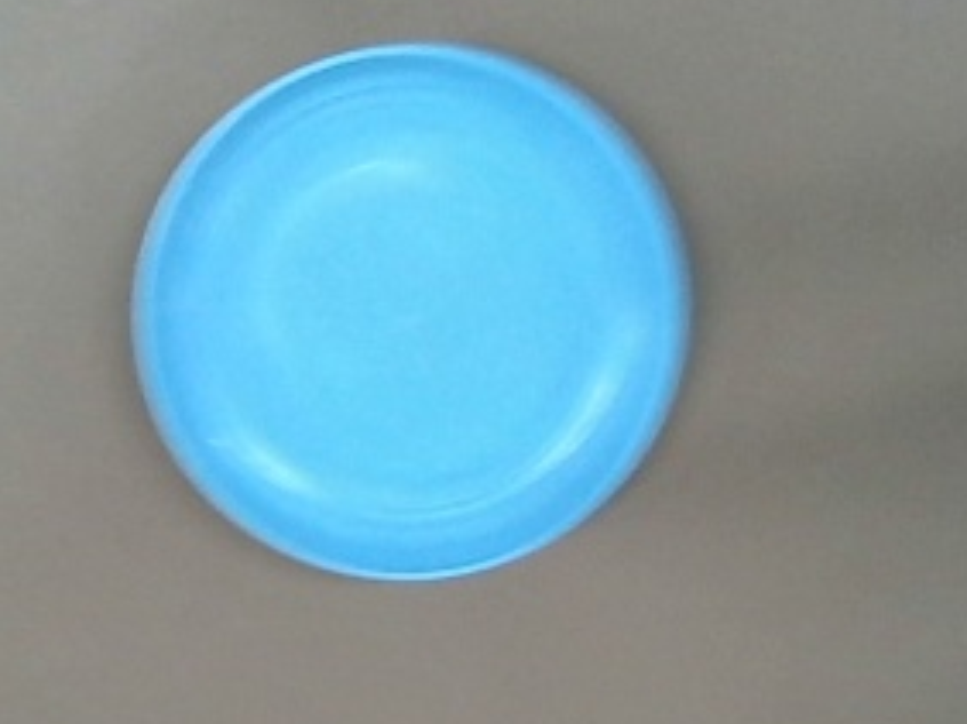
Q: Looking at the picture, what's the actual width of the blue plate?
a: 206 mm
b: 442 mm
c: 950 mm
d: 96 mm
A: a: 206 mm
